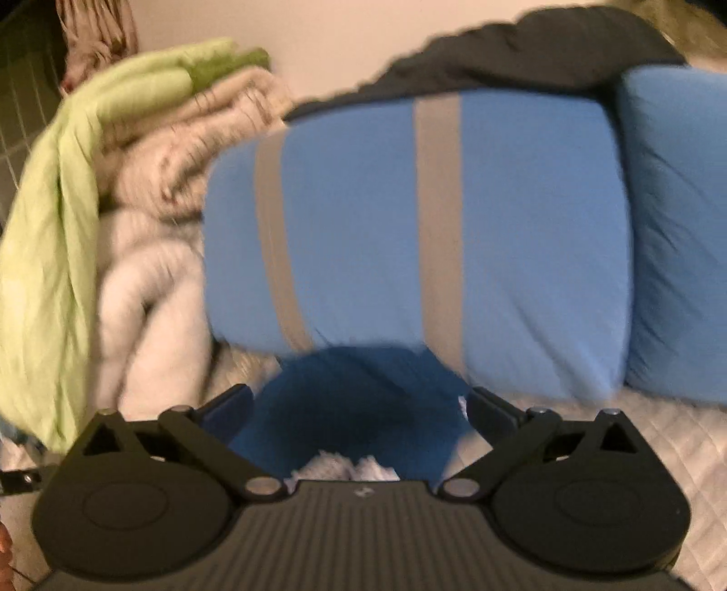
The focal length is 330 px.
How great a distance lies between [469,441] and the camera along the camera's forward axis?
1.096 feet

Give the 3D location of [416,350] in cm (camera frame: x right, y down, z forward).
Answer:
(5.4, 3.9, 34.6)

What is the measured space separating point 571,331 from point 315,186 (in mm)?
285

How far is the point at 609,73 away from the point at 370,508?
0.35 metres

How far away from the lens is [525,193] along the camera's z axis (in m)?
0.25

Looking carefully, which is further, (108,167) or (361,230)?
(108,167)

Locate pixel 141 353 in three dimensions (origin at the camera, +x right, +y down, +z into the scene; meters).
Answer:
(-0.324, 0.061, 0.423)

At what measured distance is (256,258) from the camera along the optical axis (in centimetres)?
40.4

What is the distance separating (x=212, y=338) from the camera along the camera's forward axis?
1.663ft

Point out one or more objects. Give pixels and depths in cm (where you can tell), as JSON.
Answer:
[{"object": "dark garment", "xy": [523, 55], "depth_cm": 23.4}, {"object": "striped pillow", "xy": [386, 218], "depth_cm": 31.3}, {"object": "quilted white bed cover", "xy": [663, 453]}]

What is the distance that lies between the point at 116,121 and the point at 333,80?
0.45 meters

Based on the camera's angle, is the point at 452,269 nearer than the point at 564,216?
No

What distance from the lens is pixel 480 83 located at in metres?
0.25

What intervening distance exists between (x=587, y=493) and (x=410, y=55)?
472mm

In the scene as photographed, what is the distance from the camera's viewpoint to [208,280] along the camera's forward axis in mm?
465

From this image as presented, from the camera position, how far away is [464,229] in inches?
11.10

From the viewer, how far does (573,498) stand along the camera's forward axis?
50 millimetres
